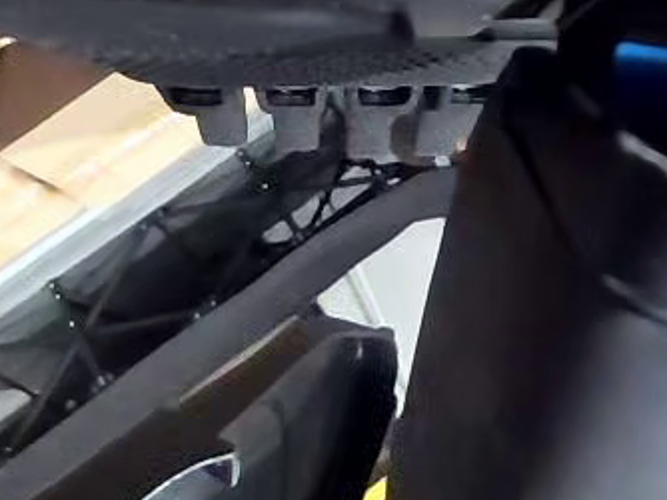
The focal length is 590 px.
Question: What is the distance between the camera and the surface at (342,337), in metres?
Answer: Around 0.087m.

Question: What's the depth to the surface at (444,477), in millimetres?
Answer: Estimated at 66mm.

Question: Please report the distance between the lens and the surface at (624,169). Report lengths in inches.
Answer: Estimated at 1.7in.

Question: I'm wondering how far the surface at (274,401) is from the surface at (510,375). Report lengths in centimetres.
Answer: roughly 3.3cm

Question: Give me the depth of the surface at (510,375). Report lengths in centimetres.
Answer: Approximately 5.4cm.

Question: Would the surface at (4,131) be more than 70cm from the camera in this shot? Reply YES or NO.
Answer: NO.

